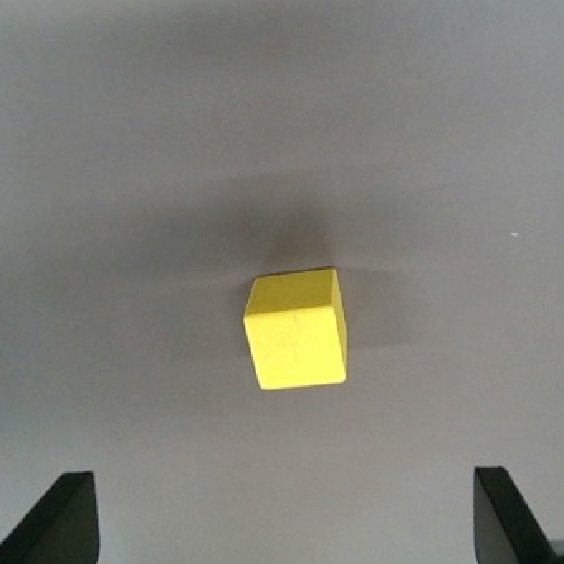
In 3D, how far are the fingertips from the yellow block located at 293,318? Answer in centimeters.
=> 17.7 cm
